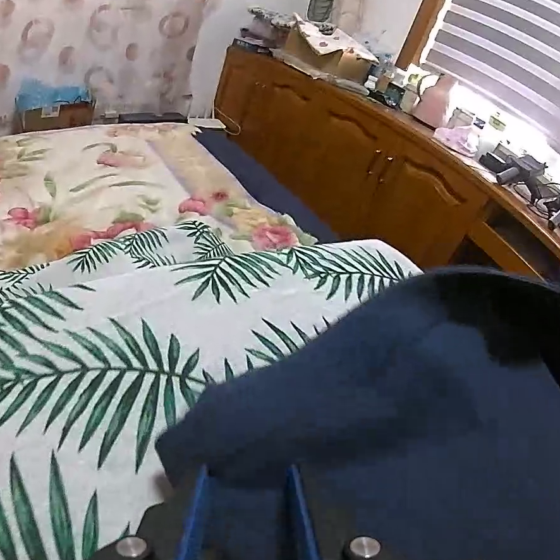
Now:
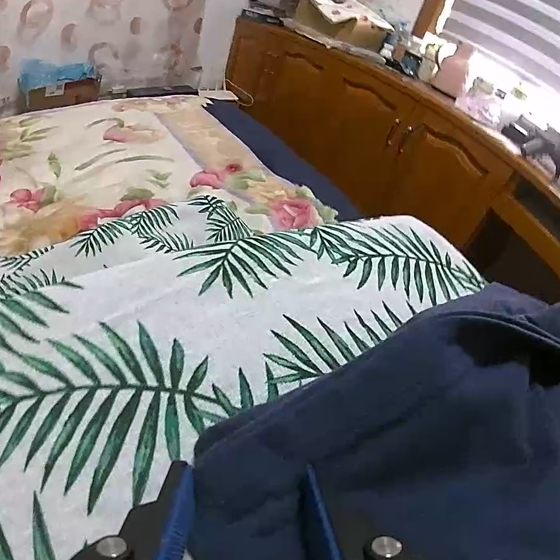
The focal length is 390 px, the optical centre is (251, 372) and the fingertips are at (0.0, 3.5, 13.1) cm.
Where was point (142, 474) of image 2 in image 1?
[144, 437]
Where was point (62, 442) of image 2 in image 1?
[78, 410]
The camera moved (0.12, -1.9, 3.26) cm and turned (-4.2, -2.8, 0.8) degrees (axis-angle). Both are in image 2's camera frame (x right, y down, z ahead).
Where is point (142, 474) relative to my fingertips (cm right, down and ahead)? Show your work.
Match in image 1: (144, 437)
Lens distortion: small
Corrected for the turn = (144, 437) rotated by (4.2, 2.8, -0.8) degrees = (166, 409)
Shift in y = 409 - 474 = -65 px
Pixels from centre = 409 - 372 = 37 px
Depth = (focal length · move down - pixels from centre · move ahead) / shift = (390 · (-1.9) - 37 · 3.26) / (-65) = (-741 - 120.62) / (-65) = -861.62 / (-65) = 13.3 cm
Right of the camera ≈ -3.9 cm
Down from the camera ≈ 3.7 cm
Offset = (right, down, depth) - fingertips = (-3.9, 3.7, 13.3) - (0.0, 3.5, 13.1) = (-3.9, 0.2, 0.2) cm
Is that point where the fingertips would close? maybe
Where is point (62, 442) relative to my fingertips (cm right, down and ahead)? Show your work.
Match in image 1: (78, 410)
Lens distortion: noticeable, but triangulation still works here
Corrected for the turn = (78, 410) rotated by (4.2, 2.8, -0.8) degrees = (101, 383)
Shift in y = 383 - 442 = -59 px
Pixels from centre = 383 - 372 = 11 px
Depth = (focal length · move down - pixels from centre · move ahead) / shift = (390 · (-1.9) - 11 · 3.26) / (-59) = (-741 - 35.86) / (-59) = -776.86 / (-59) = 13.2 cm
Right of the camera ≈ -7.1 cm
Down from the camera ≈ 2.6 cm
Offset = (right, down, depth) - fingertips = (-7.1, 2.6, 13.2) - (0.0, 3.5, 13.1) = (-7.1, -0.9, 0.1) cm
Is that point where the fingertips would close? no
